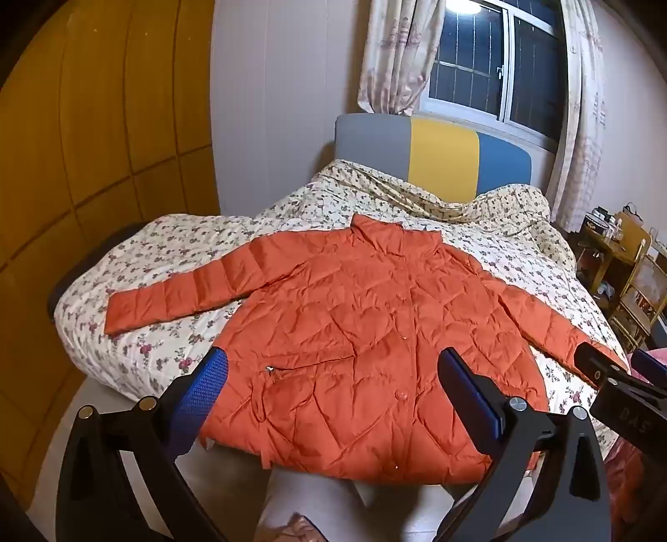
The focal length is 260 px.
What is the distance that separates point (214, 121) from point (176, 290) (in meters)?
1.721

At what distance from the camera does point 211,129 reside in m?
1.533

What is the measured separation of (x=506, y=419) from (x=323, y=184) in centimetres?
113.3

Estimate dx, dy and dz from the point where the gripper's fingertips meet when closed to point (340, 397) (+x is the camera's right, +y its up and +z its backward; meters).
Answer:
(0.007, -0.093, -0.124)

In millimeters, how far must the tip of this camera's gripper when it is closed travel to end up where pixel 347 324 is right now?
211

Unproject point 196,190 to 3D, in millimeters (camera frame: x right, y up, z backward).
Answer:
(-953, 603, -1541)

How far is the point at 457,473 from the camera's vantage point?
0.197 m

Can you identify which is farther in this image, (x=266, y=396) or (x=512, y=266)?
(x=512, y=266)

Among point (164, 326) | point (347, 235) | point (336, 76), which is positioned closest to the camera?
point (164, 326)

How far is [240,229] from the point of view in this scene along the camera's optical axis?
69.3cm

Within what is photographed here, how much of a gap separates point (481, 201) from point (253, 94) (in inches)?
61.19

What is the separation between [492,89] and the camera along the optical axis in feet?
3.711

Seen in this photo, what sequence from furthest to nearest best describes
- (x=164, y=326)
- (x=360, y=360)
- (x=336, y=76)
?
(x=336, y=76), (x=164, y=326), (x=360, y=360)

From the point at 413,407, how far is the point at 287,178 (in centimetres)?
168.8

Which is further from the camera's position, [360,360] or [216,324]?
[216,324]

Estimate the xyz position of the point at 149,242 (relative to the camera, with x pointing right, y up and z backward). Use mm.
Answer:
(-531, 103, -603)

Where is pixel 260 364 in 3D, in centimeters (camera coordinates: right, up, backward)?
(-8.5, -10.1, -28.1)

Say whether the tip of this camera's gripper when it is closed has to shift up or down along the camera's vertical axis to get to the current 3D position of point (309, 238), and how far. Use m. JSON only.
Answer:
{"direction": "up", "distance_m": 0.121}

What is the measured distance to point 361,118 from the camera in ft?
3.746

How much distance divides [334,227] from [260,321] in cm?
46.7

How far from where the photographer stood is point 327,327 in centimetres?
33.3

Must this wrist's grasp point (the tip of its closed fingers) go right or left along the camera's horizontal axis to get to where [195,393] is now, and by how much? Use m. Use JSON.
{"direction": "left", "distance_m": 0.051}

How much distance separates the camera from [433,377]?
280 millimetres

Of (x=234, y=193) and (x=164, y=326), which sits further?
(x=234, y=193)

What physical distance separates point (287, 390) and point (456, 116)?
5.631ft

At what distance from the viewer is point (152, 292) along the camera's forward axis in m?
0.393

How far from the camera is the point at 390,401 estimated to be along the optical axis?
25.4 centimetres
